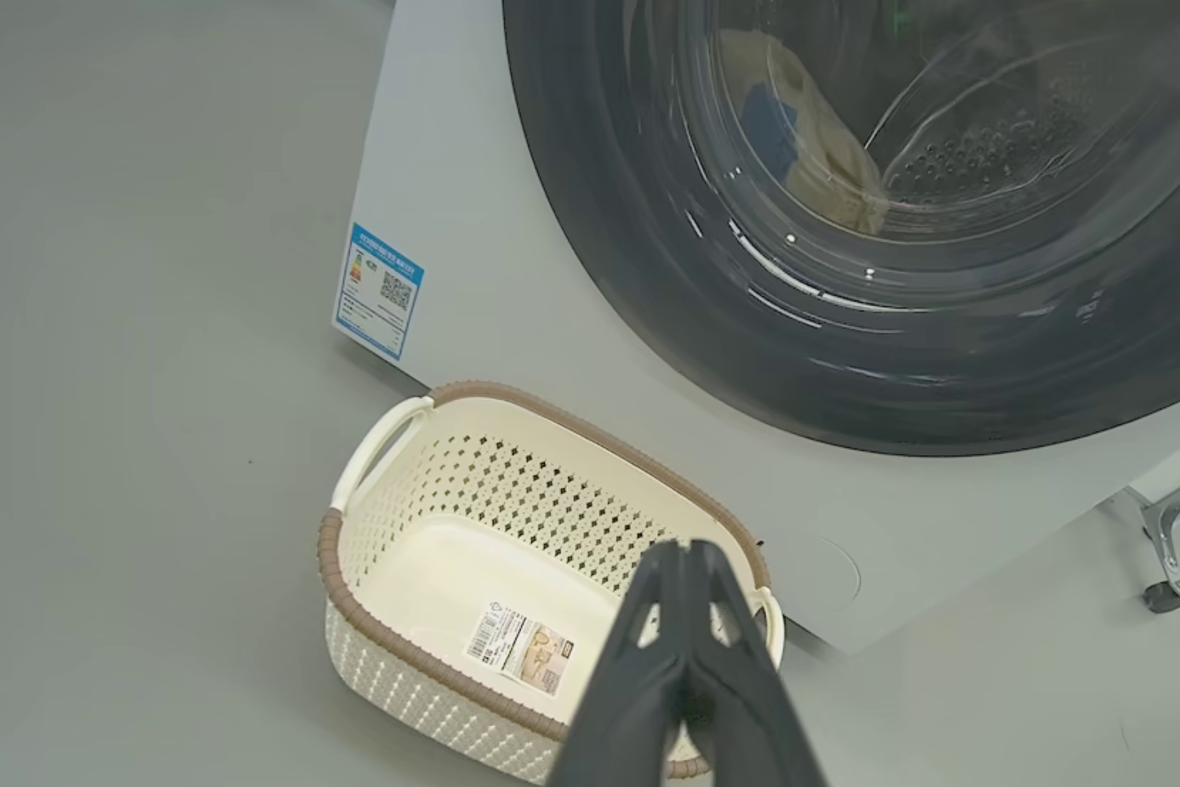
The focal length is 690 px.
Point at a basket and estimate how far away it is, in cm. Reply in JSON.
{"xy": [494, 520], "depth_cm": 59.6}
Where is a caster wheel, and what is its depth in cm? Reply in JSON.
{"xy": [1166, 601], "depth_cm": 112.5}
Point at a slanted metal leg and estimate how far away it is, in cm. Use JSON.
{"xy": [1166, 513], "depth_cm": 120.2}
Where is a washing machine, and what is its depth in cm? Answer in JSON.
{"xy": [1019, 195], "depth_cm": 44.1}
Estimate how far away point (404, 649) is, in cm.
37.6
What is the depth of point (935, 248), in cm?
47.9
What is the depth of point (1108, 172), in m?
0.402
